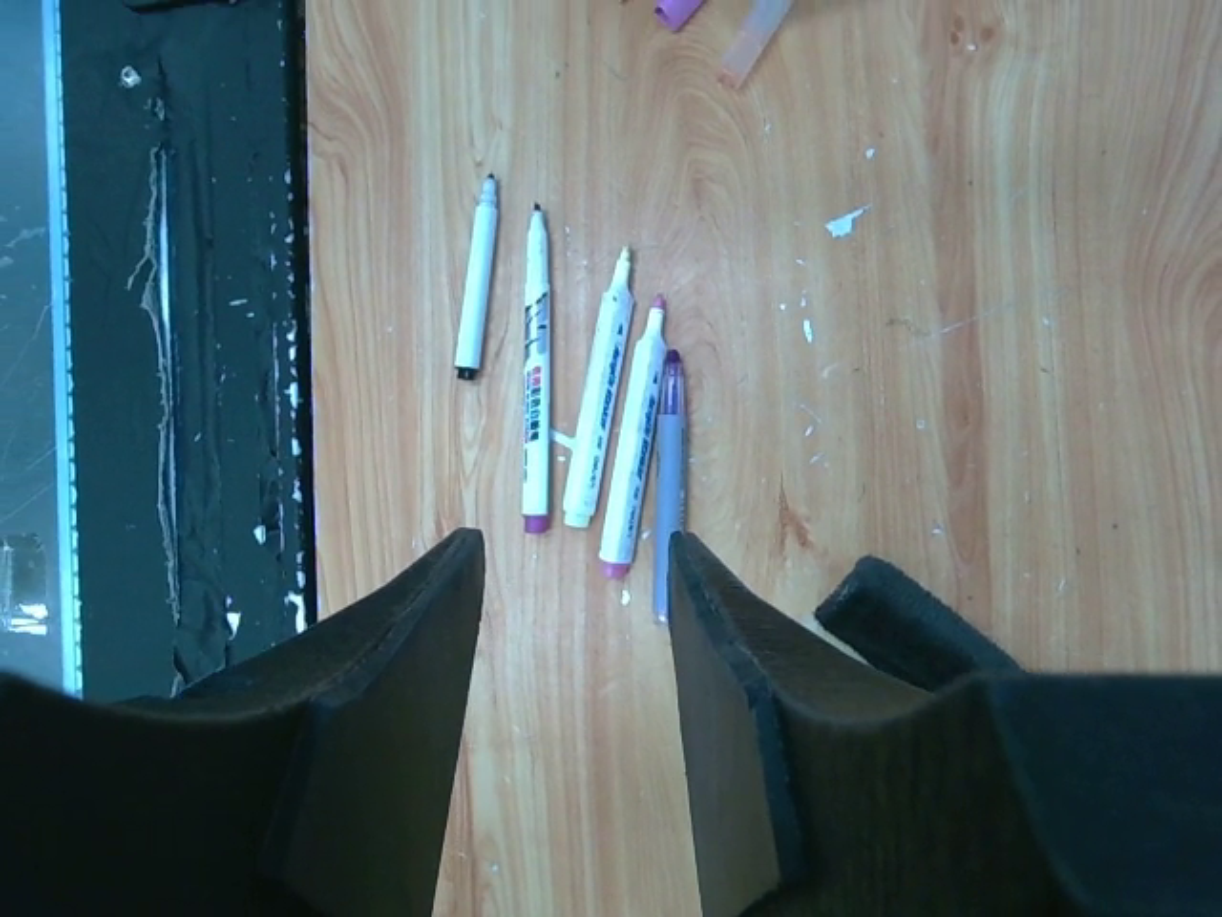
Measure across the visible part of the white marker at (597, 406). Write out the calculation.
Physical size: about 11.0 cm
Endpoints: (576, 525), (626, 249)
Size in the image = sqrt((626 - 576)^2 + (525 - 249)^2) = 280 px
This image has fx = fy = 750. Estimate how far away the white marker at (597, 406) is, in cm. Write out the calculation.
Depth = focal length * physical size / size in the image = 750 * 11.0 / 280 = 29.5 cm
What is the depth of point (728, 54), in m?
0.289
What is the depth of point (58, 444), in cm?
35.1
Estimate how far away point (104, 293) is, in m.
0.345
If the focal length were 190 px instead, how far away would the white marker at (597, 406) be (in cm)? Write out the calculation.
Depth = focal length * physical size / size in the image = 190 * 11.0 / 280 = 7.5 cm
